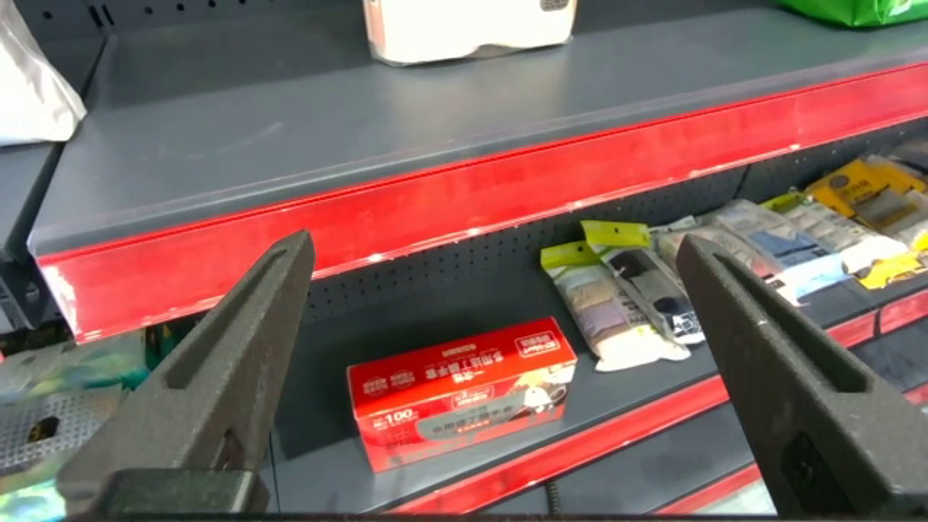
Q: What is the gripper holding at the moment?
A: The gripper isn't holding anything; its jaws are open and empty.
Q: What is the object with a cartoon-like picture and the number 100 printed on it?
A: It is a cardboard product box with Chinese text on it.
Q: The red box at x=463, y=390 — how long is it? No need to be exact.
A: 24 cm
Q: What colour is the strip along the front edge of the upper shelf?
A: Red
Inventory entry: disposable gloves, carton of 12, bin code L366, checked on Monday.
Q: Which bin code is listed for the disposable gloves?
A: L366
